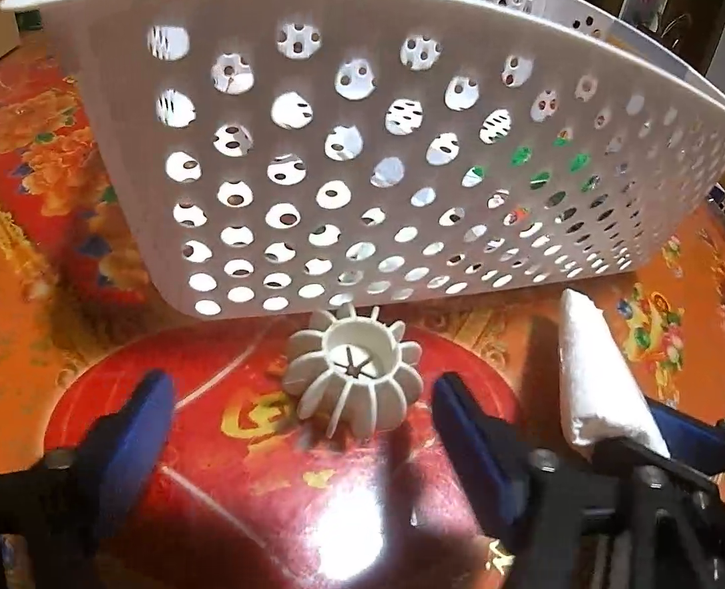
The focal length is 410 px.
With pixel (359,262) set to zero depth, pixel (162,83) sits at -6 centimetres.
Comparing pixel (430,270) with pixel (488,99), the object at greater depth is pixel (430,270).
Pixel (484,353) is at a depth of 17 centimetres.
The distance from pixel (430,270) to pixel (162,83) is 10 centimetres.
